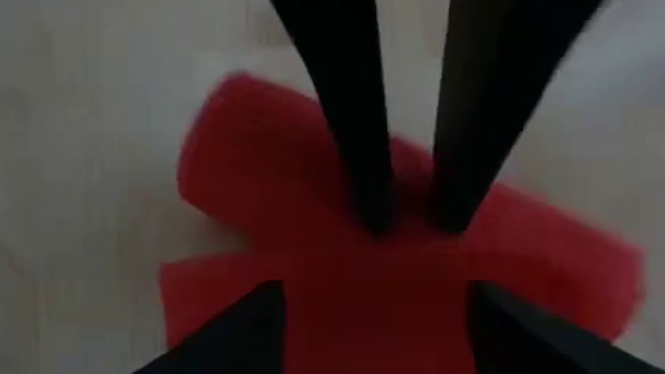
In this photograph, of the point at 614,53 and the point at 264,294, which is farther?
the point at 614,53

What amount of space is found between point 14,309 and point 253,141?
2.99 inches

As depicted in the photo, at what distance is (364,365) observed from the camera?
0.383 ft

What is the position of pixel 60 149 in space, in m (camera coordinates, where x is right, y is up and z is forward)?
(-0.080, 0.011, 0.147)

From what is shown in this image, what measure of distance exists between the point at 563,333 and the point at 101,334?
0.11 m

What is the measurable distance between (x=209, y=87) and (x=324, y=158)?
63 mm

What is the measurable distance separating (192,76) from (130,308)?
0.08 meters

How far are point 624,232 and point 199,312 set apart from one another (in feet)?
0.46

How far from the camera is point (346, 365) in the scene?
0.12 meters

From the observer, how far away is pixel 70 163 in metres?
0.15

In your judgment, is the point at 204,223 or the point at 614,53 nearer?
the point at 204,223

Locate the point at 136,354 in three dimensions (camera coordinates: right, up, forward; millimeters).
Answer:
(-51, -43, 126)

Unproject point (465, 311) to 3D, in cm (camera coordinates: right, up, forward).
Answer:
(3.1, -2.9, 11.8)

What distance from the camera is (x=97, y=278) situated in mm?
133

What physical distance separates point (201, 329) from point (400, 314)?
55 mm

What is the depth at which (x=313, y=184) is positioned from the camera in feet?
0.40

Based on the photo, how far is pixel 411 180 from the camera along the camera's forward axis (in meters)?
0.12

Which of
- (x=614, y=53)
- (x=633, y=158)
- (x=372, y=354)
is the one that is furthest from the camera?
(x=614, y=53)

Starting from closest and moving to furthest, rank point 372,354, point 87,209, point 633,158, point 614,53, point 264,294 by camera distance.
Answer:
point 264,294 < point 372,354 < point 87,209 < point 633,158 < point 614,53

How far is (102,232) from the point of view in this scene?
0.14 m

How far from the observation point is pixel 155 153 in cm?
15.2

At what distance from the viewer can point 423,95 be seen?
0.585 feet

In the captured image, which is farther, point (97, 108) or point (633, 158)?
point (633, 158)
